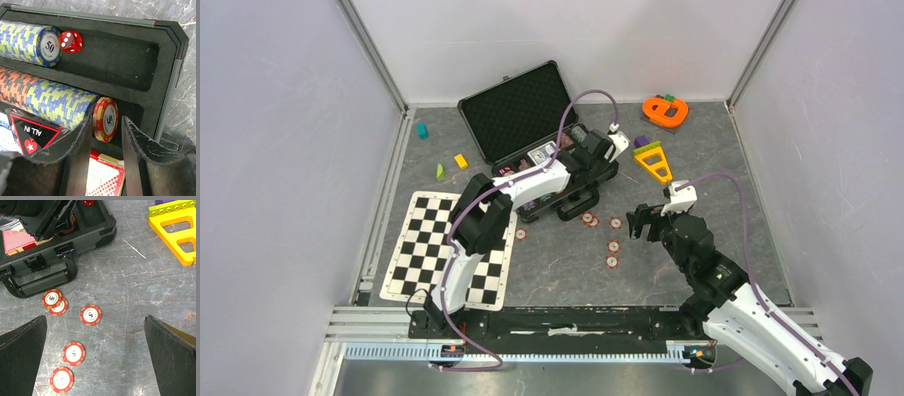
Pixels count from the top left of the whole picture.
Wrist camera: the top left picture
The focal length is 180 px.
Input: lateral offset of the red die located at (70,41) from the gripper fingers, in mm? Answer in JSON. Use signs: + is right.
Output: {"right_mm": -34}
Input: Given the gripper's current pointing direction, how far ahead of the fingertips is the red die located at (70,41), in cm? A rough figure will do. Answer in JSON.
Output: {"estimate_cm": 7}
